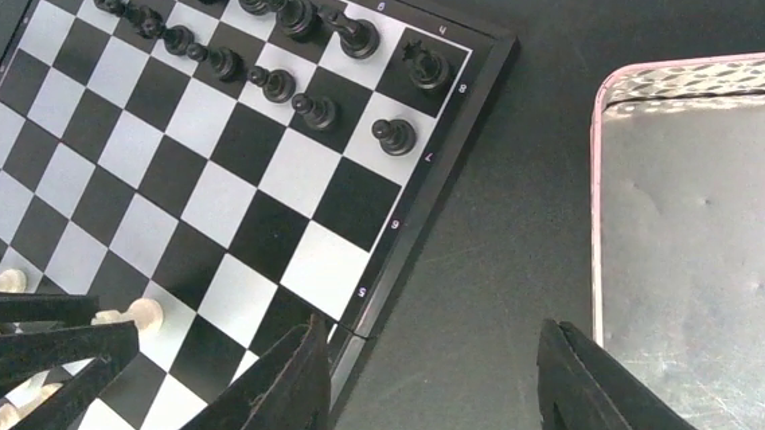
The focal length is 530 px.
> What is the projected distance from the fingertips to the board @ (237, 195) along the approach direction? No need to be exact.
0.14 m
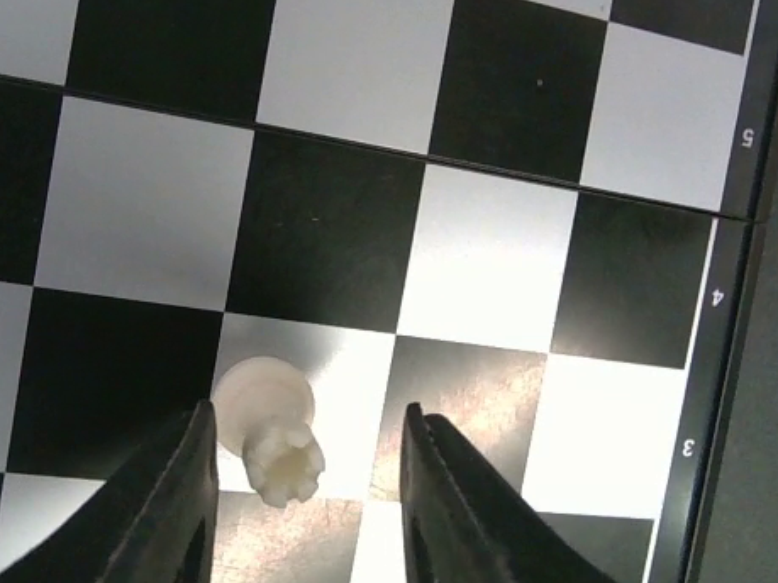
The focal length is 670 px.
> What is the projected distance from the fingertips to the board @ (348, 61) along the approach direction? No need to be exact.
0.04 m
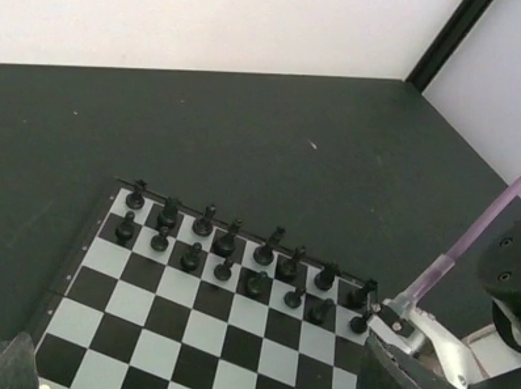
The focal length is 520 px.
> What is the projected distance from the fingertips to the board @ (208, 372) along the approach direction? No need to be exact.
0.21 m
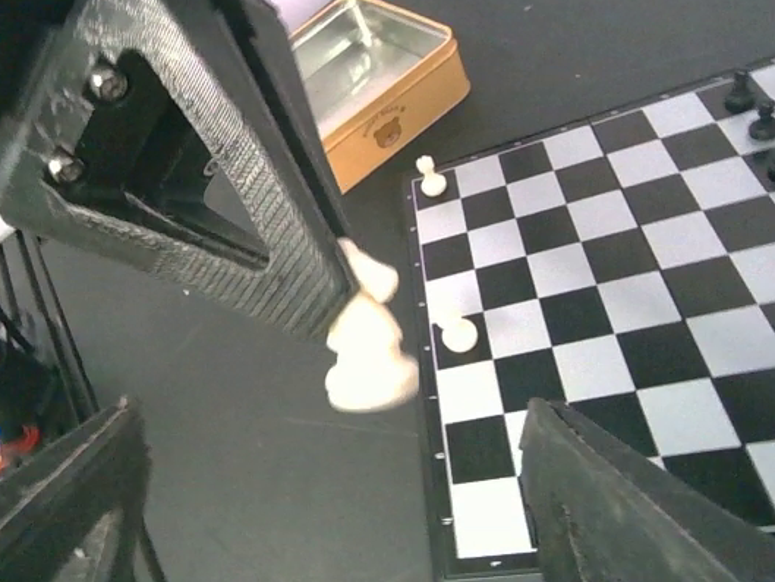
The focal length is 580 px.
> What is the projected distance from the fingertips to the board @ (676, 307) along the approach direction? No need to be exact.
0.17 m
